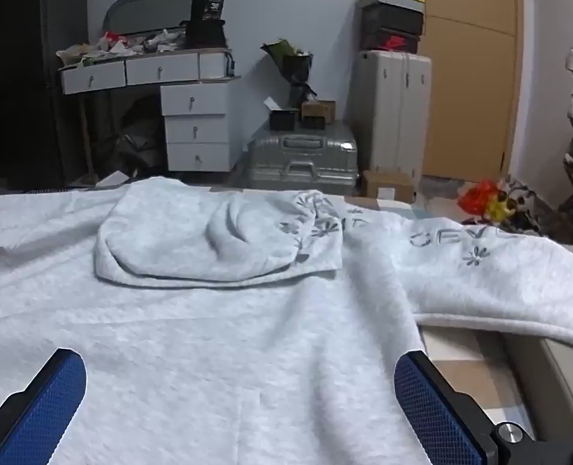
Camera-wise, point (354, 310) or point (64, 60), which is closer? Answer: point (354, 310)
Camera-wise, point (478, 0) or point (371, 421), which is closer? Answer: point (371, 421)
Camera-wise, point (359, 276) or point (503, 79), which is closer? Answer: point (359, 276)
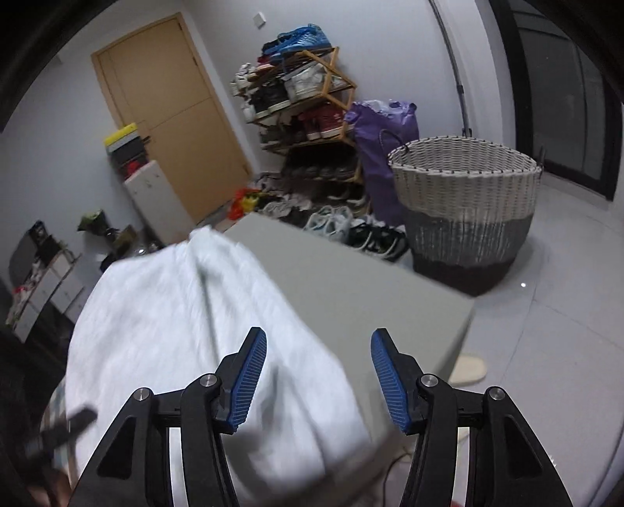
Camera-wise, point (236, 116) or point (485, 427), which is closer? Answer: point (485, 427)
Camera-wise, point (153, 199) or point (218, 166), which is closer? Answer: point (153, 199)
